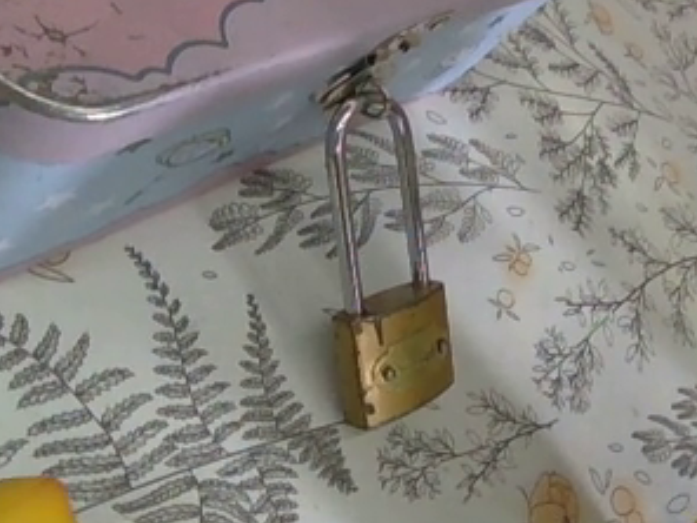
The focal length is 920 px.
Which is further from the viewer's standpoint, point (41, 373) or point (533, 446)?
point (533, 446)

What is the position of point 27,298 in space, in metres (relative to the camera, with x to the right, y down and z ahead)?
(-0.061, 0.006, 0.192)

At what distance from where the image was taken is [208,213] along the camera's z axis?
0.22 m

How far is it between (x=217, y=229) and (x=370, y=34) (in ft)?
0.24

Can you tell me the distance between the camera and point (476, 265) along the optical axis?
257 mm

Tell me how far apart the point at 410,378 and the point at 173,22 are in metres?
0.10

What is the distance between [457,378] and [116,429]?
0.09 m

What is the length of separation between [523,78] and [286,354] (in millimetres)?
139

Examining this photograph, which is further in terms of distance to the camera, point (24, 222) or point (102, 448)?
point (102, 448)

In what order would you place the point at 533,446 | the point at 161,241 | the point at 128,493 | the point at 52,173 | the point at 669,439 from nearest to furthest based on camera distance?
the point at 52,173, the point at 128,493, the point at 161,241, the point at 533,446, the point at 669,439

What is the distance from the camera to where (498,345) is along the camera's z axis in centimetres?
24.9

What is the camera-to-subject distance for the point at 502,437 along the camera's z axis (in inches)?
9.35

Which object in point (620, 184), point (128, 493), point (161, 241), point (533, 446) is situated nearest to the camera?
point (128, 493)

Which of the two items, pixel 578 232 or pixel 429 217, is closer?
pixel 429 217

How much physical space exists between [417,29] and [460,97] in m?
0.11

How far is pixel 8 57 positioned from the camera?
0.12 meters

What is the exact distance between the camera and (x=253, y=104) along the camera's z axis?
16.9 centimetres

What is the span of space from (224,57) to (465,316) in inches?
4.91

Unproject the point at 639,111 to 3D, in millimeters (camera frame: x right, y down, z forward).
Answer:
(109, -56, 331)

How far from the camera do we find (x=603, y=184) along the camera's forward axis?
30.1 cm

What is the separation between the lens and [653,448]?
26.4 centimetres

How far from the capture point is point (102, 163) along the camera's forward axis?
0.15 m

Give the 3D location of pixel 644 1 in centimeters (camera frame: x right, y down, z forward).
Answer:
(12.3, -10.9, 36.5)
